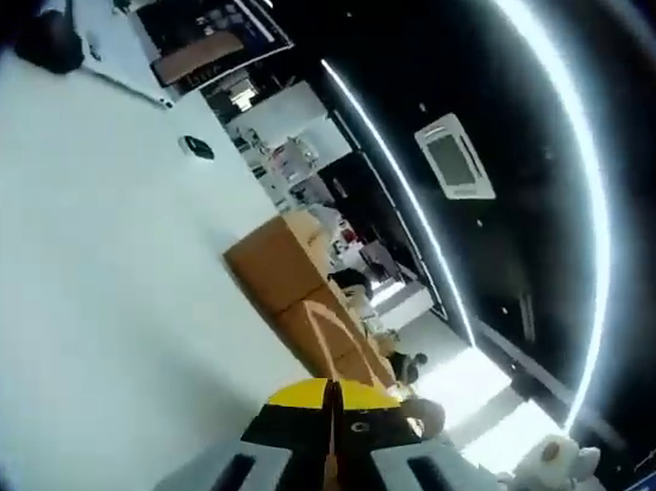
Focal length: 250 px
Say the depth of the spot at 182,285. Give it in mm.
173 millimeters, roughly.
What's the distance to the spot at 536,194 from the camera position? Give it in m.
Its depth is about 1.658 meters.
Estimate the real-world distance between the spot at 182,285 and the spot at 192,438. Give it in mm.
The distance is about 119 millimeters.
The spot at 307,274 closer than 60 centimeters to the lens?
yes
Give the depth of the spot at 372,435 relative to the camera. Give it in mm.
Estimated at 61 millimeters.
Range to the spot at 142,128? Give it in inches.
Depth: 9.0 inches.
